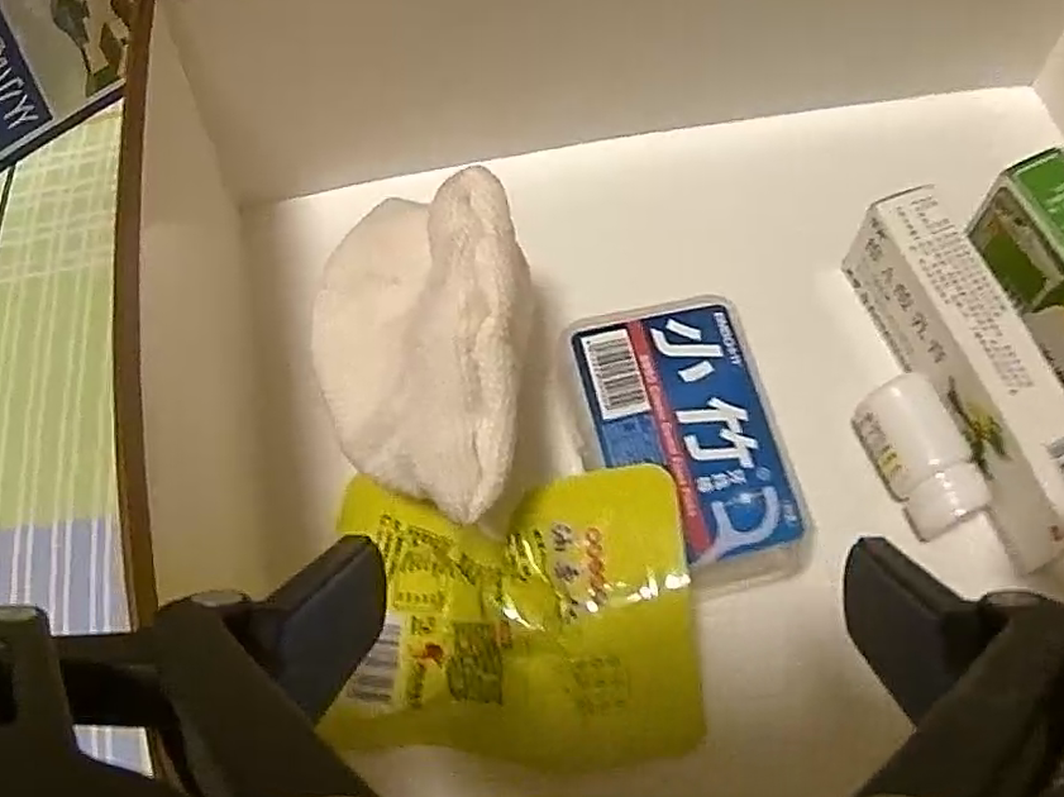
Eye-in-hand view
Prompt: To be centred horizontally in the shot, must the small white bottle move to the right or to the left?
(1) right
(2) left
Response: (2) left

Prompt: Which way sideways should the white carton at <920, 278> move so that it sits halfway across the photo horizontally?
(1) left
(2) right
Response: (1) left

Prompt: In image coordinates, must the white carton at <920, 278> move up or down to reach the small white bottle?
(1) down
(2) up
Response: (1) down

